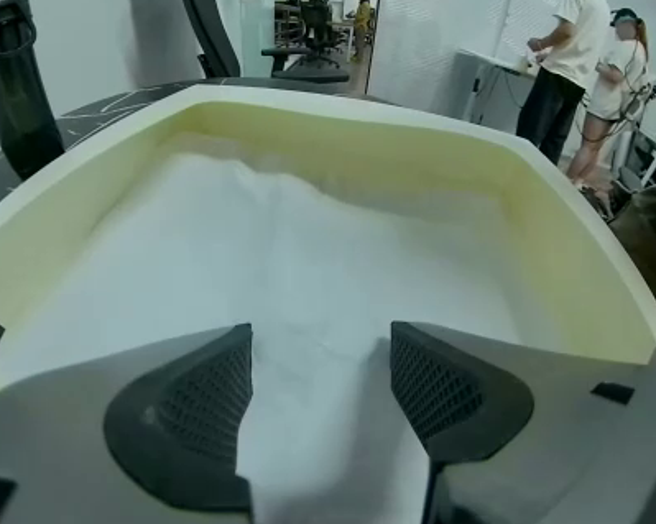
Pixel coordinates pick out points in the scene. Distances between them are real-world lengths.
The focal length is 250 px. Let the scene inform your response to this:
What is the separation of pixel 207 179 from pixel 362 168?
0.113 m

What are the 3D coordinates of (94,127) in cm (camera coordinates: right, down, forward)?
(-34.0, -17.9, 23.8)

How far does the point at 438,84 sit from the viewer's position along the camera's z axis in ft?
5.368

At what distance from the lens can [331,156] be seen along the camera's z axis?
0.170 meters

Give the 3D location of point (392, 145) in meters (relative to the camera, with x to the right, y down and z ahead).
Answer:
(0.045, -0.079, 0.156)

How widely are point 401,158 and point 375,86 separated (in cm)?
215.0

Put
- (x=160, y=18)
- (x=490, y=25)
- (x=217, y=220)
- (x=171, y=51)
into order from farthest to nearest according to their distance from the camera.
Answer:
(x=490, y=25), (x=171, y=51), (x=160, y=18), (x=217, y=220)

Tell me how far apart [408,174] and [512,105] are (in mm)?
2178

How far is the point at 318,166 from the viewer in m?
0.176

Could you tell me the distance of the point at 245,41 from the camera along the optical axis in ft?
3.467

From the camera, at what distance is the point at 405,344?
0.293ft

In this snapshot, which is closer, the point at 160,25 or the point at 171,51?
the point at 160,25

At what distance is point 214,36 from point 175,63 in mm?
342

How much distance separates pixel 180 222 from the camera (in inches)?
5.59

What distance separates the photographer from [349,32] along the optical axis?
9.550 ft

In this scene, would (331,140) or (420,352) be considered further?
(331,140)

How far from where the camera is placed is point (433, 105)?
1804 mm

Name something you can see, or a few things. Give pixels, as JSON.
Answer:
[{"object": "sheet", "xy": [285, 270]}, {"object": "black bottle", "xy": [5, 81]}]
